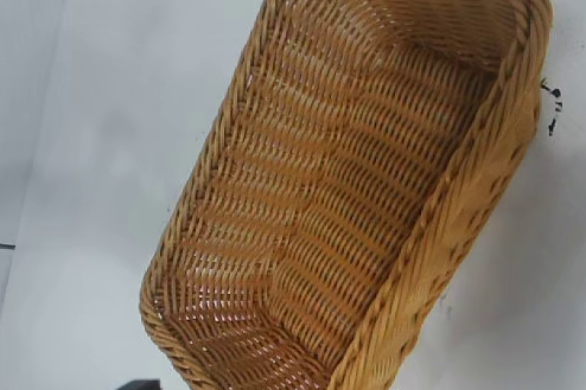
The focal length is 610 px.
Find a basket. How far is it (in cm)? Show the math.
Location: (371, 134)
Endpoints: (203, 148), (460, 261)
Apparent span = sqrt((460 - 203)^2 + (261 - 148)^2) = 281 px
Real span ≈ 17.6 cm
Depth = focal length * real span / apparent span = 610 * 17.6 / 281 = 38.2 cm
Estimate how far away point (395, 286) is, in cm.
28.9
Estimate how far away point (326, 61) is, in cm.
39.2
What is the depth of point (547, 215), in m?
0.337
